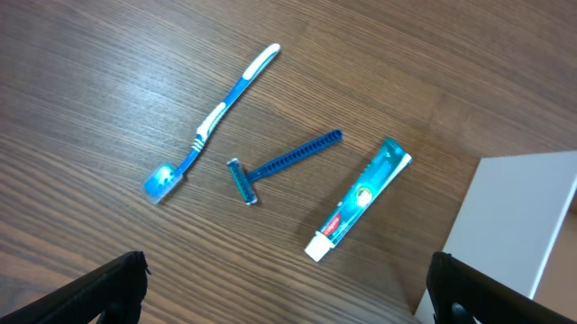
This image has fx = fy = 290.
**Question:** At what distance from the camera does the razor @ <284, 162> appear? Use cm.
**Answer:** 27.8 cm

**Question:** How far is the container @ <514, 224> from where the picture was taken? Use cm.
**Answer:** 24.5 cm

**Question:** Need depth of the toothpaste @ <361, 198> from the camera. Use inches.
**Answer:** 11.0 in

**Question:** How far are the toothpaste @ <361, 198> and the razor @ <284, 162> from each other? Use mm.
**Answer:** 81 mm

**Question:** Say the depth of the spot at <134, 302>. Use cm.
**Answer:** 8.9 cm

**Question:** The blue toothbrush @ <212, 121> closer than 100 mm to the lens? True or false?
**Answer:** False

